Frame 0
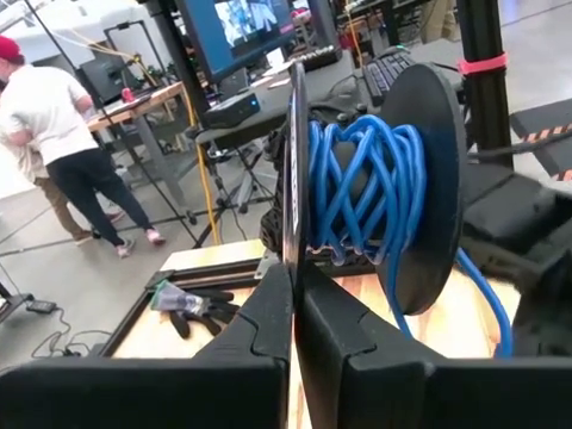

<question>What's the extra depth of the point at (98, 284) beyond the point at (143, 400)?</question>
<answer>2.570 m</answer>
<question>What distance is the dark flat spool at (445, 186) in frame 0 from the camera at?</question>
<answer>0.106 m</answer>
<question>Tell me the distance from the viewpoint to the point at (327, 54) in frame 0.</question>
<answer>1.271 m</answer>
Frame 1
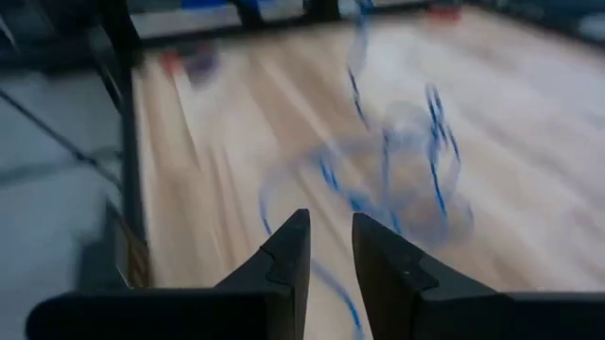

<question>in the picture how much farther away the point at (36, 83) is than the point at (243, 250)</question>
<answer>1.636 m</answer>
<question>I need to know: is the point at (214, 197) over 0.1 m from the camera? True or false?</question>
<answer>True</answer>
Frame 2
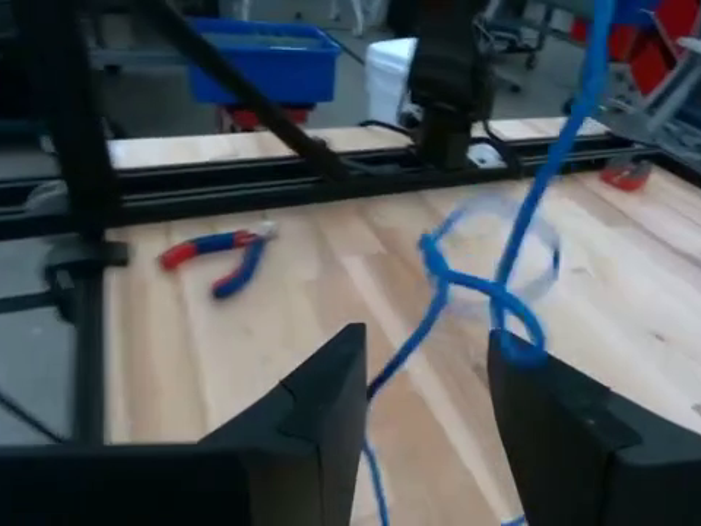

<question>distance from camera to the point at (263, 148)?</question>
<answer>0.560 m</answer>
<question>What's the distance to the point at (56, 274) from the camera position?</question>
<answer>0.377 m</answer>
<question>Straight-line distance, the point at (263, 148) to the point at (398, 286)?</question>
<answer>0.266 m</answer>
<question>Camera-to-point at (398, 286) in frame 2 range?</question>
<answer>0.395 m</answer>
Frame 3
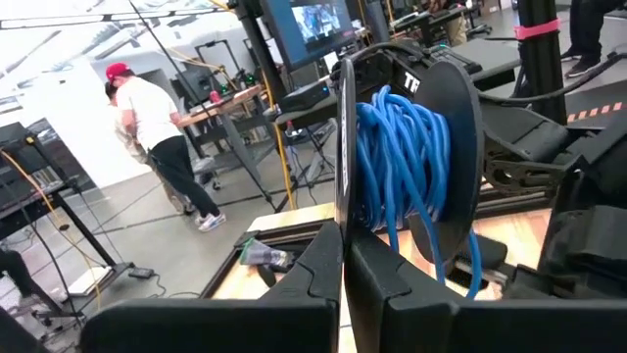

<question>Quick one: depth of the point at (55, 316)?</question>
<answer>2.405 m</answer>
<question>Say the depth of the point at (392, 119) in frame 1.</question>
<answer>0.356 m</answer>
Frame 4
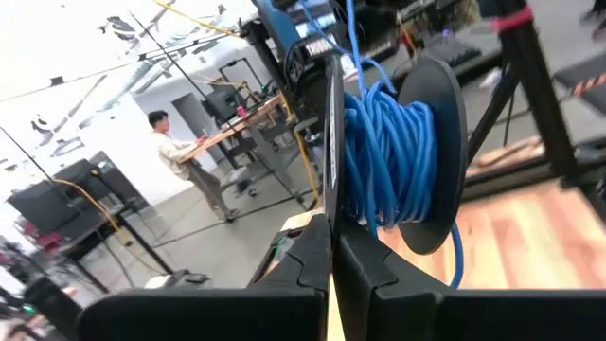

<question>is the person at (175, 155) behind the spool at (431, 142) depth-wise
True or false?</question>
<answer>True</answer>
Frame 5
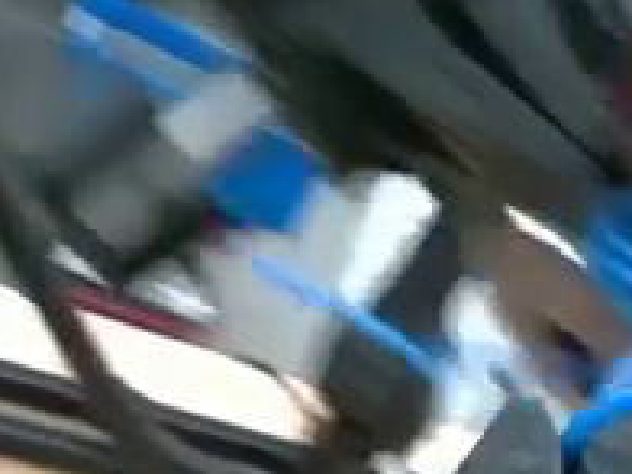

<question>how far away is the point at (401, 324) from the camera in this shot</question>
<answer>0.659 m</answer>
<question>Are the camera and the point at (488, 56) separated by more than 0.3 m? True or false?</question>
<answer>False</answer>
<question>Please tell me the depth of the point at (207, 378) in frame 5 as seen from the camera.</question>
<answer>0.812 m</answer>
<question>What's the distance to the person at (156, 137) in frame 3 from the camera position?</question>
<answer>2.532 m</answer>
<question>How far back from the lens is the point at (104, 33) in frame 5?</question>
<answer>2.098 m</answer>
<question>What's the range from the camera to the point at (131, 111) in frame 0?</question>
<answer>2.559 m</answer>
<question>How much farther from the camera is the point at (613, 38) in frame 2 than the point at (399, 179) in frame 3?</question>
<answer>2.822 m</answer>
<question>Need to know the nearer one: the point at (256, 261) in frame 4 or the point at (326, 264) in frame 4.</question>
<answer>The point at (326, 264) in frame 4</answer>
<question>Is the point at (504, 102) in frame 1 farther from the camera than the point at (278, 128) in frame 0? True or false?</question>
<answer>False</answer>
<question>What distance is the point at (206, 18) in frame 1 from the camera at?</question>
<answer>0.553 m</answer>
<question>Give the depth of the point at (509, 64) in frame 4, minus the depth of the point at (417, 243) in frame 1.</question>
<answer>0.277 m</answer>
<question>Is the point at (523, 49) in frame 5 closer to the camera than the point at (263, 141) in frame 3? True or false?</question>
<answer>True</answer>
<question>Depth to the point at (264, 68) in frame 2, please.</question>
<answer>1.708 m</answer>
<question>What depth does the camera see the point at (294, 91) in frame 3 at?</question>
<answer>1.092 m</answer>
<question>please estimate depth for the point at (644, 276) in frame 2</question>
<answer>0.434 m</answer>
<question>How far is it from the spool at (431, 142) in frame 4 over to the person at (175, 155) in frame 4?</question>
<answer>3.499 m</answer>
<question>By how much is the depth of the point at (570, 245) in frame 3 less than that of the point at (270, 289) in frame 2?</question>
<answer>0.153 m</answer>
